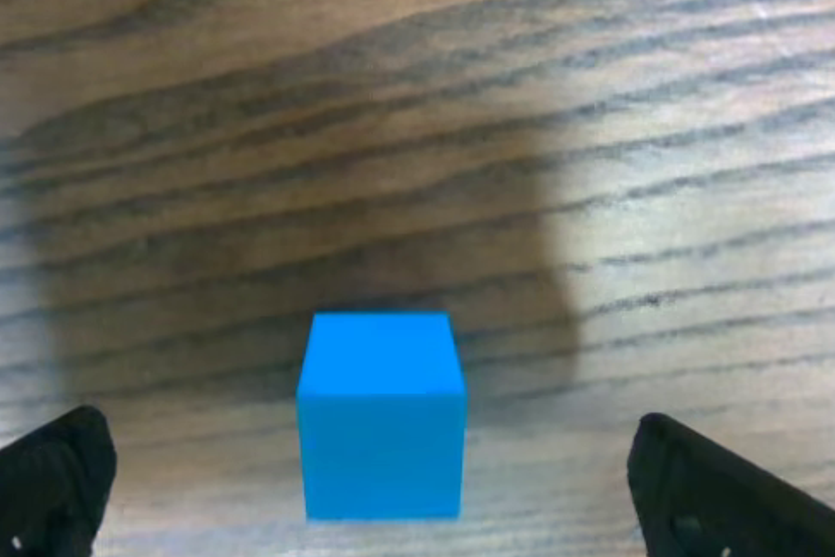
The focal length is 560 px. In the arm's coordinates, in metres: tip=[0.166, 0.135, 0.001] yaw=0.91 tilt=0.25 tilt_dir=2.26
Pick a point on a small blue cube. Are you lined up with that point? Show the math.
Small blue cube: at (382, 410)
Going straight down, the gripper lands at: (374, 435)
Error right in the picture ≈ 0.002 m
Error up in the picture ≈ 0.012 m
Picture right, in the arm's axes = (cos(yaw), sin(yaw)) = (cos(0.91), sin(0.91)) = (0.614, 0.790)
Picture up, in the arm's axes = (-sin(yaw), cos(yaw)) = (-0.790, 0.614)
Move = error right × picture right + error up × picture up = 0.002 × (0.614, 0.790) + 0.012 × (-0.790, 0.614) = (-0.008, 0.009) m
Target = tip + move = (0.166, 0.135) + (-0.008, 0.009) = (0.158, 0.144) m
Length of the move = √((-0.008)² + 0.009²) = 0.012 m
Lined up (within 0.02 m)? 0.012 < 0.02, so yes
